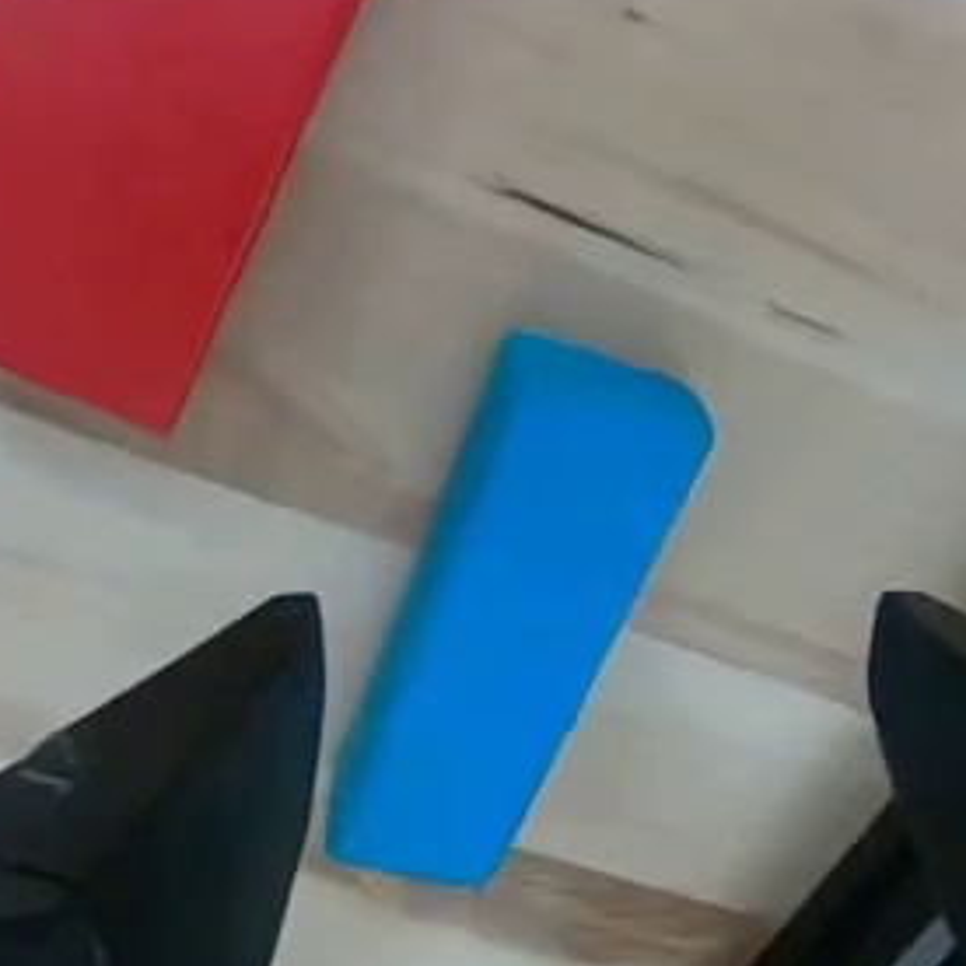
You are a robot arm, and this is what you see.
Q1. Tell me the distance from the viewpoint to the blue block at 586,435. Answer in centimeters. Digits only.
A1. 12.0

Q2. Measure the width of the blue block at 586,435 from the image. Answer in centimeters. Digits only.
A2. 2.4

